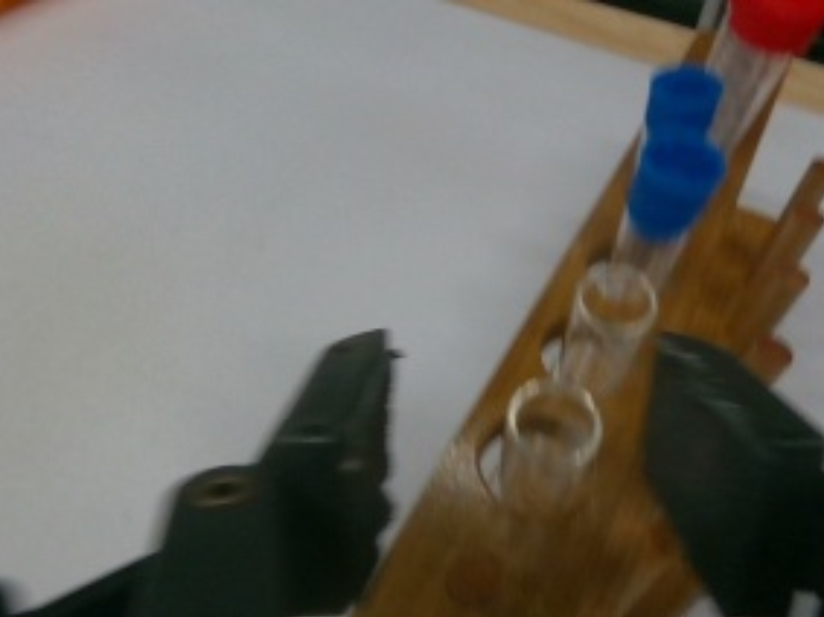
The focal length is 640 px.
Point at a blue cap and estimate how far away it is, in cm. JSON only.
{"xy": [676, 178], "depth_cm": 12.8}
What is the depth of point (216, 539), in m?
0.061
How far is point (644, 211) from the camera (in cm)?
13.3
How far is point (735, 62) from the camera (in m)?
0.160
